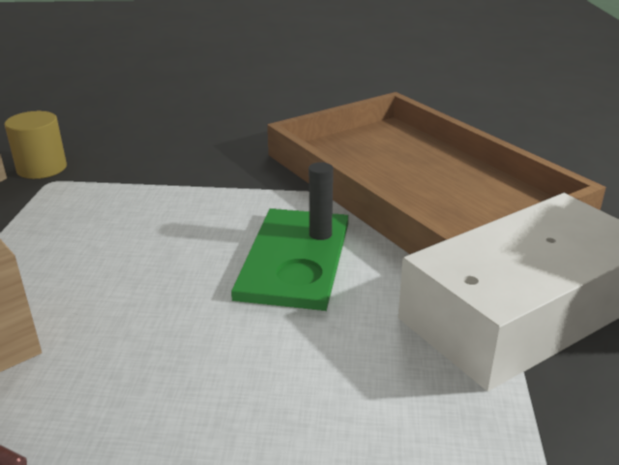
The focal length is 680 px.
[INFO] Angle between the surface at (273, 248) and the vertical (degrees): 90
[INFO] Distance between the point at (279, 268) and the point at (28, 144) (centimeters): 27.2
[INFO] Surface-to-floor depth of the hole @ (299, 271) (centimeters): 0.4
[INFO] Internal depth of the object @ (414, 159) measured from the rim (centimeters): 2.3
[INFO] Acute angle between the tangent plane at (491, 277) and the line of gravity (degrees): 90
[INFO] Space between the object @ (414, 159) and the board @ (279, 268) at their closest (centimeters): 1.2
